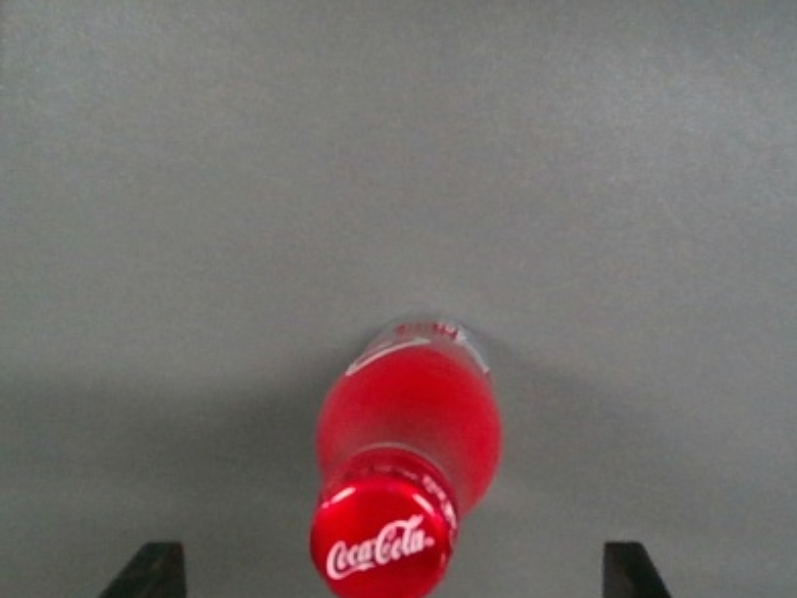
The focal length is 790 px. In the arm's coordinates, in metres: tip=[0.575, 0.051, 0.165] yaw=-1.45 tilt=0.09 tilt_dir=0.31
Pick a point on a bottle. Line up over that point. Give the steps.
Bottle: pixel (401, 468)
Going straight down, the gripper lands at: (385, 562)
Offset right in the picture ≈ 0.004 m
Offset up in the picture ≈ 0.020 m
Picture right, in the arm's axes = (cos(yaw), sin(yaw)) = (cos(-1.45), sin(-1.45)) = (0.121, -0.993)
Picture up, in the arm's axes = (-sin(yaw), cos(yaw)) = (0.993, 0.121)
Move = offset right × picture right + offset up × picture up = 0.004 × (0.121, -0.993) + 0.020 × (0.993, 0.121) = (0.020, -0.002) m
Target = tip + move = (0.575, 0.051) + (0.020, -0.002) = (0.595, 0.049) m
Length of the move = √(0.020² + (-0.002)²) = 0.02010 m
Lined up to begin with (within 0.02 m)? 0.02010 ≥ 0.02, so no
